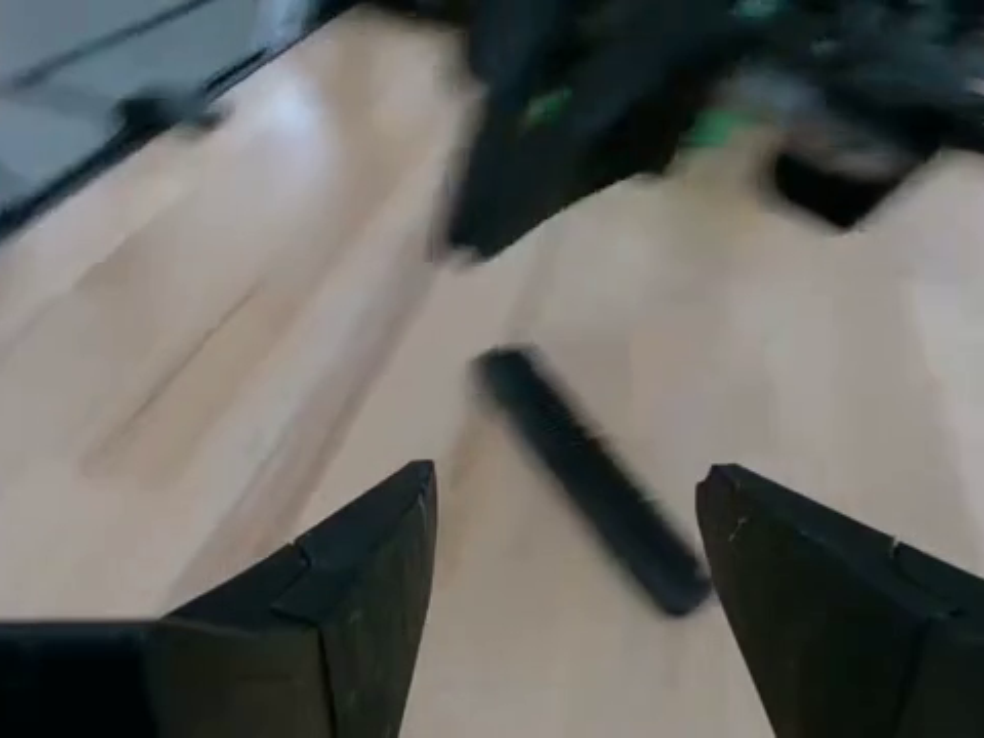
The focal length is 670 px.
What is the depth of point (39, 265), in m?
0.293
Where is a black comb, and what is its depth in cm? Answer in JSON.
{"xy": [609, 499], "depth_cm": 23.8}
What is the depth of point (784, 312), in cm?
33.0
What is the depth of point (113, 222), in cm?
32.0
